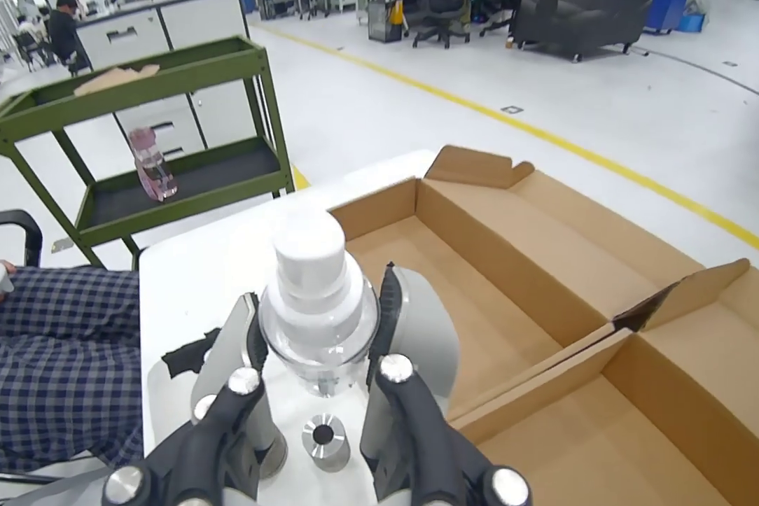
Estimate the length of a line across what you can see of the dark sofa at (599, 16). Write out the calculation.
Actual size: about 94.2 cm
Edges: (514, 14), (647, 18)
Apparent size = sqrt((647 - 514)^2 + (18 - 14)^2) = 133 px
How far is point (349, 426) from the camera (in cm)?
33.5
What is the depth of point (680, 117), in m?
1.643
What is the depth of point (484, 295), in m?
0.406
